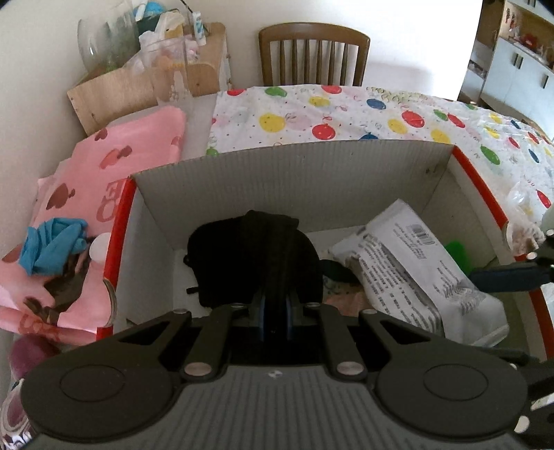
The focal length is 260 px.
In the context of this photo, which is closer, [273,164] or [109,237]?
[273,164]

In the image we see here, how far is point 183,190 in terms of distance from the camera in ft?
0.632

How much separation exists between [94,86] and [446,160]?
0.603m

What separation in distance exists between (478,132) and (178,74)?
0.592 meters

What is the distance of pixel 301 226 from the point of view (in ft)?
0.815

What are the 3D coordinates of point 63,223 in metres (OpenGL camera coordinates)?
(-0.269, 0.010, -0.249)

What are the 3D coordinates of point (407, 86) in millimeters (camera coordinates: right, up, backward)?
(681, 747, -1059)

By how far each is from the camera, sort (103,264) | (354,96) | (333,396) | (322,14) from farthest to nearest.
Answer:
(322,14), (354,96), (103,264), (333,396)

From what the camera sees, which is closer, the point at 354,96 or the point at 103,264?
the point at 103,264

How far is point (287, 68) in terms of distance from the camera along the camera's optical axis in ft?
3.111

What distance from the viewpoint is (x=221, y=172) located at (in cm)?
18.6

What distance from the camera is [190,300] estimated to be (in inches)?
8.83

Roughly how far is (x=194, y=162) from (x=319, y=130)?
247mm

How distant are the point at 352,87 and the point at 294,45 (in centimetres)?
62.6

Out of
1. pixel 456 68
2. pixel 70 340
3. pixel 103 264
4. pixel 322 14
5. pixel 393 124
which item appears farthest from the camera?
pixel 456 68

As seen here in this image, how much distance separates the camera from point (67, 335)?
0.581 ft

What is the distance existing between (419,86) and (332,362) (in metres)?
1.477

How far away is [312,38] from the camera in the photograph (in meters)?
0.826

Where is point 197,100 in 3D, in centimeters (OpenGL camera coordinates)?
(-14.5, 24.6, -42.9)

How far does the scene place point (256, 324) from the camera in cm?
9.2

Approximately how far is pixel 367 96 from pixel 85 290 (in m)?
0.543

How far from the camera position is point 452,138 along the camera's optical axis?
14.33 inches

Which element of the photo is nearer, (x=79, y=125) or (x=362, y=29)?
(x=79, y=125)
